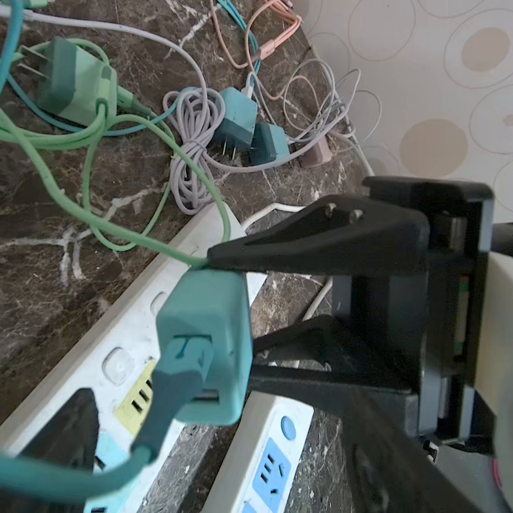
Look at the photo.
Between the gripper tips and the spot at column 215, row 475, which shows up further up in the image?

In the image, the gripper tips appear further up.

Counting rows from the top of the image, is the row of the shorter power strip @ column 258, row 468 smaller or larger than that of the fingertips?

The row number is larger for the shorter power strip @ column 258, row 468.

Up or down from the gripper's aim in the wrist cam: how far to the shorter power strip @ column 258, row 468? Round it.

In the wrist view, the vertical jog that puts the tool tip in line with the shorter power strip @ column 258, row 468 is 7 inches down.

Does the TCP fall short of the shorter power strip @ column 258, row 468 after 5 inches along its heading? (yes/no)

No

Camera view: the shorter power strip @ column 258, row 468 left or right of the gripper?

Relative to my fingers, the shorter power strip @ column 258, row 468 is on my right.

